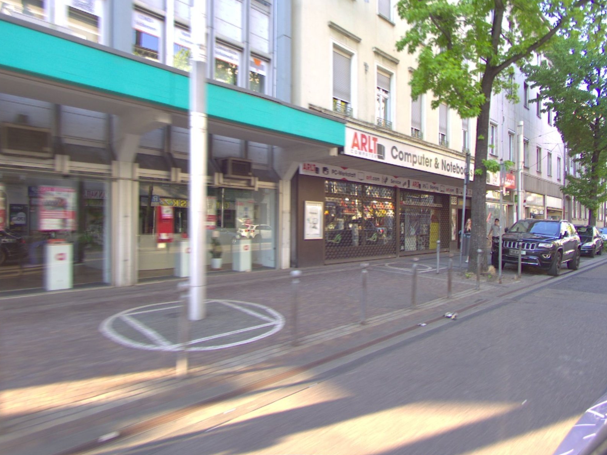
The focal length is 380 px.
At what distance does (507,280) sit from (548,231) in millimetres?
3650

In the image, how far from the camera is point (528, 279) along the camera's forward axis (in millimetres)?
10614

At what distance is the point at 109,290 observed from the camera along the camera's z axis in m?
7.39

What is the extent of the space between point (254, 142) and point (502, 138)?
19.0m

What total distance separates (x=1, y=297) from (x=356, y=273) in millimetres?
7937

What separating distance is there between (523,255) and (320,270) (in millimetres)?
5841

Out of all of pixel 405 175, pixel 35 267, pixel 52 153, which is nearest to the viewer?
pixel 52 153

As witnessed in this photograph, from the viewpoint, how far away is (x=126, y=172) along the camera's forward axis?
806 centimetres

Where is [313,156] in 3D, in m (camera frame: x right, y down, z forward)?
(0.28, -1.89, 10.45)

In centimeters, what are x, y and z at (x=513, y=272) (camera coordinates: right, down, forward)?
(643, 133, 1180)

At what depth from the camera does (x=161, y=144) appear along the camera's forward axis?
919cm

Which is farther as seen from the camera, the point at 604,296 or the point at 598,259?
the point at 598,259

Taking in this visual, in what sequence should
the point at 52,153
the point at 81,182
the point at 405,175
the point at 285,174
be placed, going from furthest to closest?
the point at 405,175 > the point at 81,182 > the point at 285,174 > the point at 52,153

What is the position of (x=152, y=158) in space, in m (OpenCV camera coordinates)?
(-3.60, -1.59, 8.90)

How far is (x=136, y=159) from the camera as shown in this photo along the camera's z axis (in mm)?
8607

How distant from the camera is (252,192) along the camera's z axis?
1227 centimetres

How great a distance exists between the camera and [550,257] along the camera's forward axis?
11738 mm

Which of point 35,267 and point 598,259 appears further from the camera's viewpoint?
point 598,259

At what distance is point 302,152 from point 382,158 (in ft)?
8.40

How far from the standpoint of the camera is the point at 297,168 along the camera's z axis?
11585mm

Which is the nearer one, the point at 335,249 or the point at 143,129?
the point at 143,129

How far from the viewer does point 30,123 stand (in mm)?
7266

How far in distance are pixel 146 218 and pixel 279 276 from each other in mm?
3617
